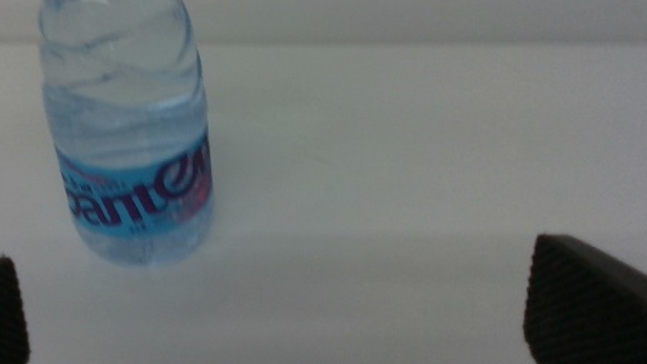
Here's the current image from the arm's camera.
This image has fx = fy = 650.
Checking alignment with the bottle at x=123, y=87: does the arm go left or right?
Left.

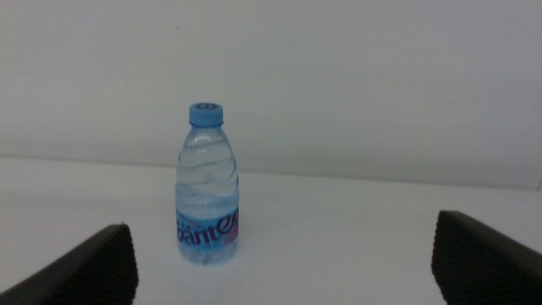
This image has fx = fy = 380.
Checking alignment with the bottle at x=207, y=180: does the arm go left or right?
Left.

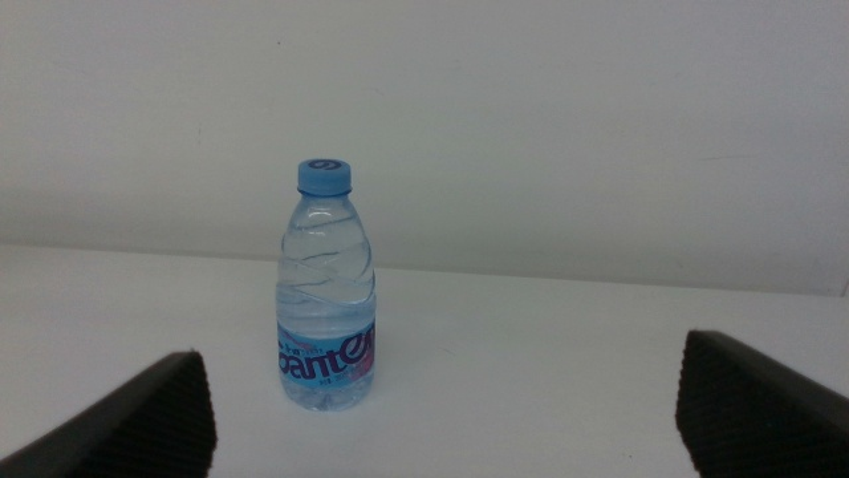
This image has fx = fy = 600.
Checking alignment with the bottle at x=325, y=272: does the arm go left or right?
Left.

